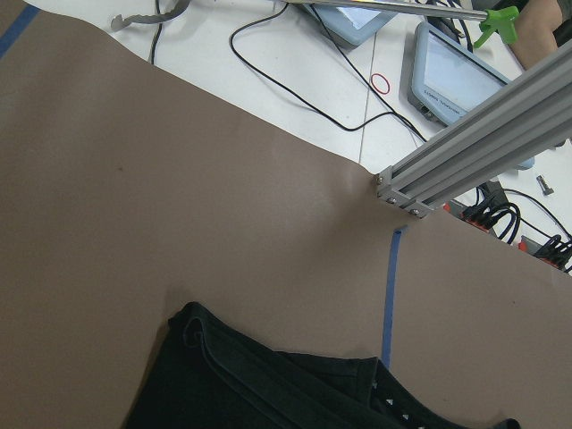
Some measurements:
Query: What's the depth of the point at (x=212, y=265) in this frame? Use a full sentence.
Result: The distance between the lens and the point at (x=212, y=265) is 34.2 cm.
Query: How much further from the lens than the point at (x=299, y=405) is the point at (x=395, y=72)? Use a full sentence.
Result: The additional distance from the camera to the point at (x=395, y=72), beyond the point at (x=299, y=405), is 42.6 cm.
Query: How far off is the point at (x=447, y=337) from whoever took this picture? Use a full sentence.
Result: Looking through the camera, the point at (x=447, y=337) is about 43.0 cm away.
Query: Give me the depth of the point at (x=273, y=229). Tell me briefly.
Result: The point at (x=273, y=229) sits 38.1 cm from the camera.
Query: The point at (x=294, y=133) or the point at (x=235, y=353), which one's closer? Use a full sentence.
Result: Between the point at (x=235, y=353) and the point at (x=294, y=133), the one more in the foreground is the point at (x=235, y=353).
Query: how far away is the point at (x=395, y=72) from the point at (x=294, y=133)
Use a full sentence.
Result: The vector from the point at (x=294, y=133) to the point at (x=395, y=72) has a length of 28.9 cm.
